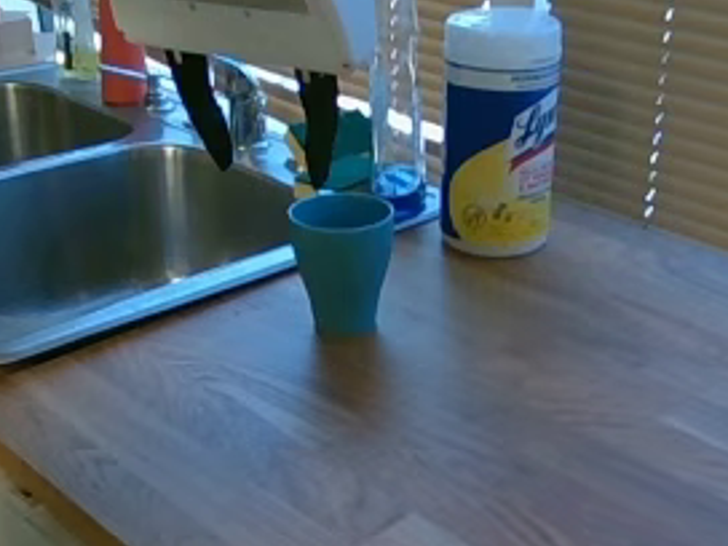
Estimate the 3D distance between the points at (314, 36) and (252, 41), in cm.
5.2
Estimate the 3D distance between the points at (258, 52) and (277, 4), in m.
0.04
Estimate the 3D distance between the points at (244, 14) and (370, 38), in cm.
8.7
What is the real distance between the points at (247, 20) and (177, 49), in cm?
8.1
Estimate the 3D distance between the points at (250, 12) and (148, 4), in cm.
8.8
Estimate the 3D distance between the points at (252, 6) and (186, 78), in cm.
10.3
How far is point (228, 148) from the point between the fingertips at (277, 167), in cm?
4.2
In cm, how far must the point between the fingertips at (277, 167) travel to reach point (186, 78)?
9.0
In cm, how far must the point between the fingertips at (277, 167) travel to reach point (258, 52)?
10.6
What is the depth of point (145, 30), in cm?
74.5
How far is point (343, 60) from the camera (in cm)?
67.8
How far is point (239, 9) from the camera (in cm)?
69.3
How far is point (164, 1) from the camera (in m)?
0.72
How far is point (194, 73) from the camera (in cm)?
75.9
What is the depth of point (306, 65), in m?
0.70
